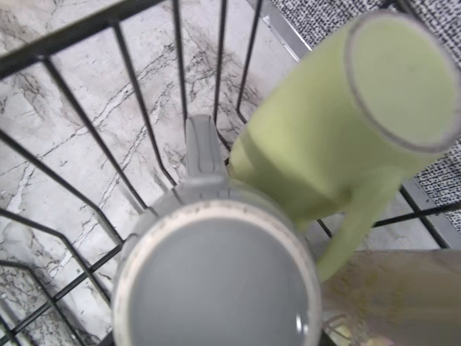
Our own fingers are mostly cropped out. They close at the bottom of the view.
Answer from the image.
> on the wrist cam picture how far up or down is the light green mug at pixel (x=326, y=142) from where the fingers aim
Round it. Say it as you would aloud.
Seven centimetres up.
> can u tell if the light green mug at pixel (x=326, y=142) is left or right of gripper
Right.
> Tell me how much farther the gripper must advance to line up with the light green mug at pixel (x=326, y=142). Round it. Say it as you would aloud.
Three centimetres.
